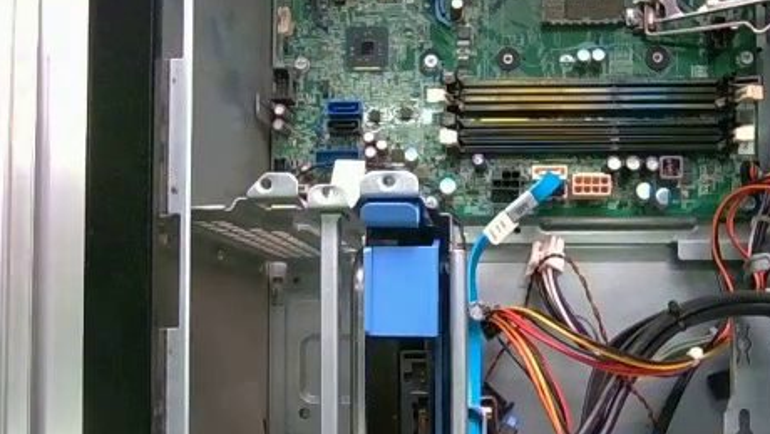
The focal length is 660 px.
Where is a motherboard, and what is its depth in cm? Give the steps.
Position in the image: (462, 42)
Edges: (275, 60), (757, 60)
Size in the image = 757 − 275 = 482 px
Real size ≈ 24.5 cm
Depth = focal length × real size / size in the image = 660 × 24.5 / 482 = 33.5 cm
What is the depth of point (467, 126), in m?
0.330
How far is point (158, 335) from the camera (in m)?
0.182
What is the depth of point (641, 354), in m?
0.290
